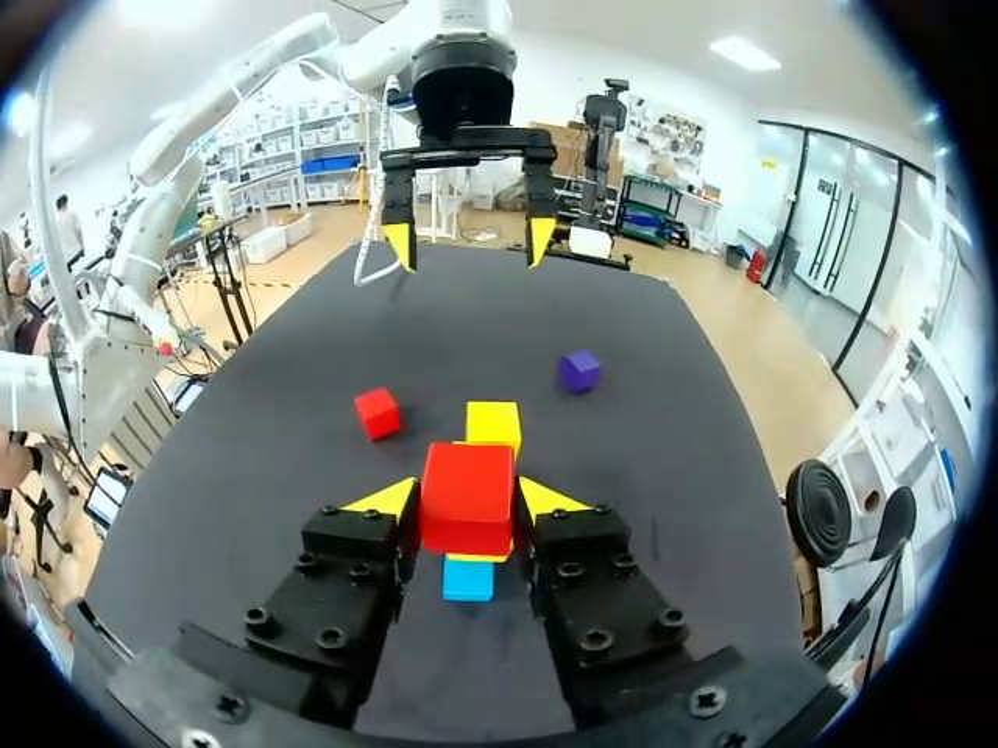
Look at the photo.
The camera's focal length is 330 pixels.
Suppose a depth sensor read the small purple cube near <580, 366> as exactly as far away as the blue cube near <465, 577>, and the reading for the blue cube near <465, 577> was accurate. Was the reading for the small purple cube near <580, 366> too high or too low?
(A) too low (B) too high
A
If the yellow cube near <493, 421> and the red cube near <465, 502> were slid sideways until both sat on one line of sight from the camera, which would be hidden behind the other, the yellow cube near <493, 421> or the red cube near <465, 502>?
(A) the red cube (B) the yellow cube
B
Starting at the camera, which would the arm touch after the longer straight move, the small purple cube near <580, 366> or the yellow cube near <493, 421>?
(A) the small purple cube (B) the yellow cube
A
Which of the small purple cube near <580, 366> or the red cube near <465, 502> would a wiper moving upward from the image's bottom border reach sooner?
(A) the red cube (B) the small purple cube
A
